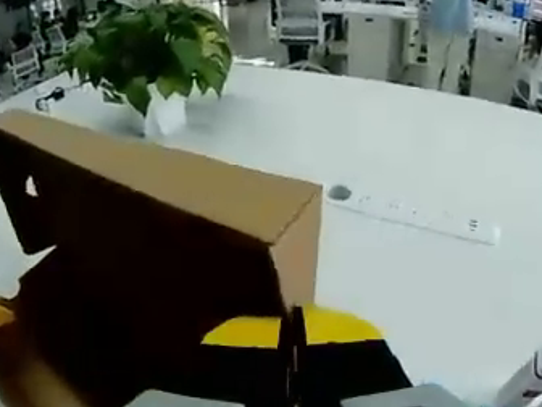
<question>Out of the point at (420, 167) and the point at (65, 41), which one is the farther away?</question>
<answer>the point at (65, 41)</answer>
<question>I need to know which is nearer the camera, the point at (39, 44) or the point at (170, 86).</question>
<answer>the point at (170, 86)</answer>
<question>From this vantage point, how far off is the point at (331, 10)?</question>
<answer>~285.1 cm</answer>
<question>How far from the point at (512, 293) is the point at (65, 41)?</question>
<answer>~628.2 cm</answer>
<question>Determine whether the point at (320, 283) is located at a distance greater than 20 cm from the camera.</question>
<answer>yes</answer>
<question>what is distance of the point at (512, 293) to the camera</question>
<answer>~32.2 cm</answer>
